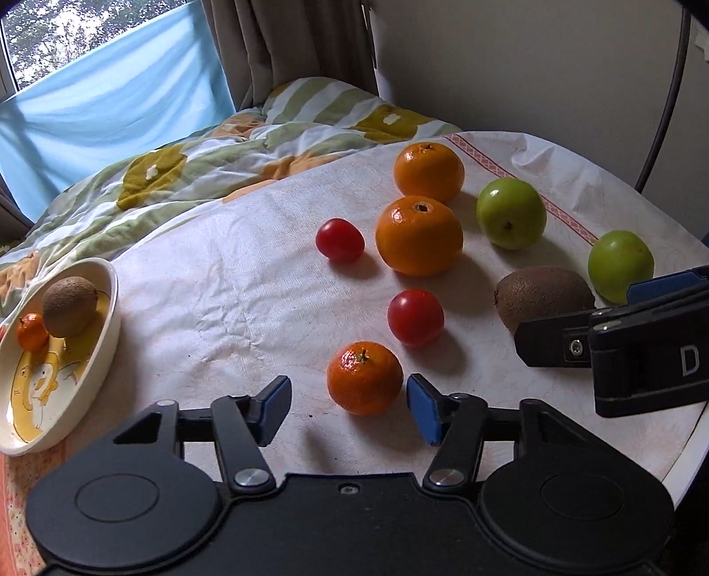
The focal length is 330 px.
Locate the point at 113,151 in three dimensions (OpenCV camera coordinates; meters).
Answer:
(-1.036, -0.688, 1.053)

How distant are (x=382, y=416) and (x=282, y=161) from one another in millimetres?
714

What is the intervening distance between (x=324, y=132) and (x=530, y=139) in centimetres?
57.9

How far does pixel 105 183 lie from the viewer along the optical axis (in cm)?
81.1

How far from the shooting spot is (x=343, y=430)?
0.162 m

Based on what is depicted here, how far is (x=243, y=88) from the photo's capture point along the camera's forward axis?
1.030 m

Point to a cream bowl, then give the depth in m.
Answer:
[104,350], 0.180 m

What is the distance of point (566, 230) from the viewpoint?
237 millimetres

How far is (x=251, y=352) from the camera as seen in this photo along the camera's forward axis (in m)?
0.199

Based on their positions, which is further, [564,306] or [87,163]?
[87,163]

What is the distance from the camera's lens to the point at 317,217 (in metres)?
0.279

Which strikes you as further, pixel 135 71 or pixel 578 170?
pixel 135 71

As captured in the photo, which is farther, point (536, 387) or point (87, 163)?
point (87, 163)

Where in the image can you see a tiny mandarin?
(32,331)

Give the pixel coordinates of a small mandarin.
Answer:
(364, 378)

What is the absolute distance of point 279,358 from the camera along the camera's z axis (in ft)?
0.638

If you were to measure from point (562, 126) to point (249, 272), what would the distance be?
0.820 m

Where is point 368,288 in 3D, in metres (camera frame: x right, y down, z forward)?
(0.013, -0.013, 0.222)

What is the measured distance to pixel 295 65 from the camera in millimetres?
966

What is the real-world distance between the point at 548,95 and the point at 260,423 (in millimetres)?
911
